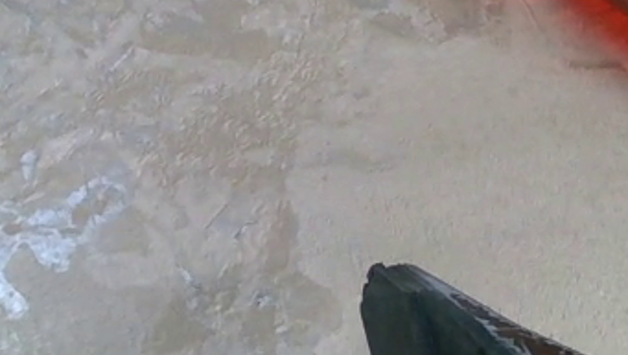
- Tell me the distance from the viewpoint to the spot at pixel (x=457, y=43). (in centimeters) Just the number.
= 24.8
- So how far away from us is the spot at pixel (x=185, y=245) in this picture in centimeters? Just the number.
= 20.0
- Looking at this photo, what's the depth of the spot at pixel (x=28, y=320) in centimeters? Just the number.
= 18.4
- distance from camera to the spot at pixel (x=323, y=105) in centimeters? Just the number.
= 22.9
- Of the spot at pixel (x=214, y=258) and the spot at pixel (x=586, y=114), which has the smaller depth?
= spot at pixel (x=214, y=258)
